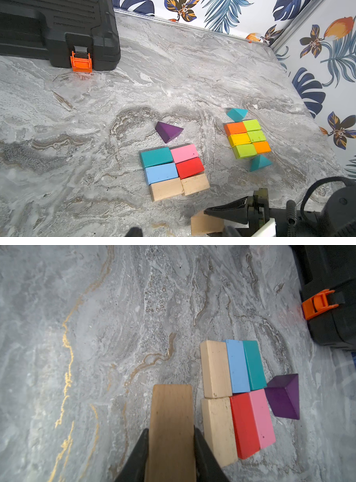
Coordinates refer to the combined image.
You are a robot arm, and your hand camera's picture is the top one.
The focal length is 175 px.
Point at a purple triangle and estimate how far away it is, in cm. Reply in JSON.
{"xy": [169, 131], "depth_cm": 38.2}
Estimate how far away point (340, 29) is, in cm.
62.2
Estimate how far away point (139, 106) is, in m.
0.392
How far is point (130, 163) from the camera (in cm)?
33.1
